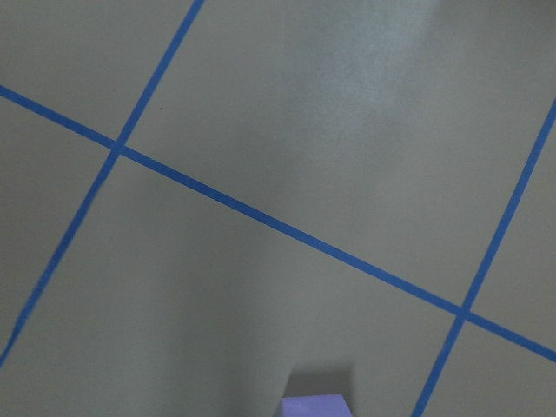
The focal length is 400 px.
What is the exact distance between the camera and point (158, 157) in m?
0.417

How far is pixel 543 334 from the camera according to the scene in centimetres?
41.9

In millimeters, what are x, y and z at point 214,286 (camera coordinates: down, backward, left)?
(81, -410, 66)

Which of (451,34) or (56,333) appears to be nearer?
(56,333)

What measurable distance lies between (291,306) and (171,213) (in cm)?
15.6

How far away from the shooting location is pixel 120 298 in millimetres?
406

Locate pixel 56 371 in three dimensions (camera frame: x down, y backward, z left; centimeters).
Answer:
(16.4, -39.8, 22.0)

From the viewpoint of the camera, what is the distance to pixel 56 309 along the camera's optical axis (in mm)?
402

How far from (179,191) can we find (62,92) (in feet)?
0.529

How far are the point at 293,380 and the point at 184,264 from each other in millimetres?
161

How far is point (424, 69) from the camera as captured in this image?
0.434 metres

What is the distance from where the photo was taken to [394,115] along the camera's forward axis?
43.0 centimetres

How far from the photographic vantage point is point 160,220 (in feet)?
1.355

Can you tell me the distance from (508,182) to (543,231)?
64 millimetres

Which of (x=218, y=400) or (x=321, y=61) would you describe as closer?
(x=218, y=400)

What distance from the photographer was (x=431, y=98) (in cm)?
43.2

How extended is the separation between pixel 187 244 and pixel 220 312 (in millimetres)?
77

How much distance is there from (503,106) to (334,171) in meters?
0.199

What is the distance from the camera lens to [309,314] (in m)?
0.412

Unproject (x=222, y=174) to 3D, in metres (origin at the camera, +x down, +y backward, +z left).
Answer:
(-0.034, -0.419, 0.058)

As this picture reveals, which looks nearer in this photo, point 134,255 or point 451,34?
point 134,255
